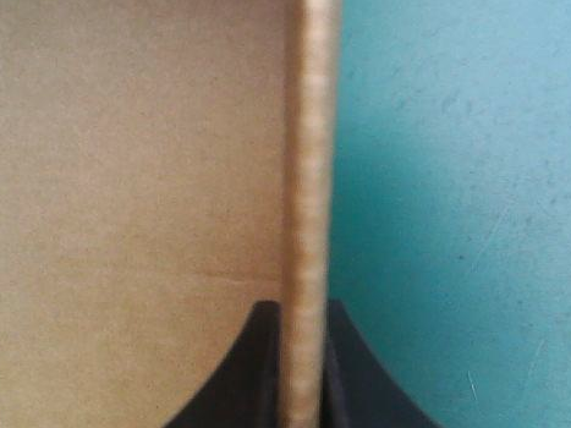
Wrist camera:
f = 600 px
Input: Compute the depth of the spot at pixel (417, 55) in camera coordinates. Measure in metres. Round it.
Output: I'd estimate 0.29 metres.
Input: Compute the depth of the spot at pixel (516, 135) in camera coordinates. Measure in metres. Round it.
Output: I'd estimate 0.27 metres.
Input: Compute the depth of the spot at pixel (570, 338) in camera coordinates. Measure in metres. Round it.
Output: I'd estimate 0.26 metres.
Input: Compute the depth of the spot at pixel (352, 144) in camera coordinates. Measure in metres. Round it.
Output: I'd estimate 0.29 metres.
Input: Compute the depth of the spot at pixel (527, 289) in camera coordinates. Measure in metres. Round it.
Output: I'd estimate 0.27 metres.
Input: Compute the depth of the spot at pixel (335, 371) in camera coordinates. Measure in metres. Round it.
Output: I'd estimate 0.09 metres.
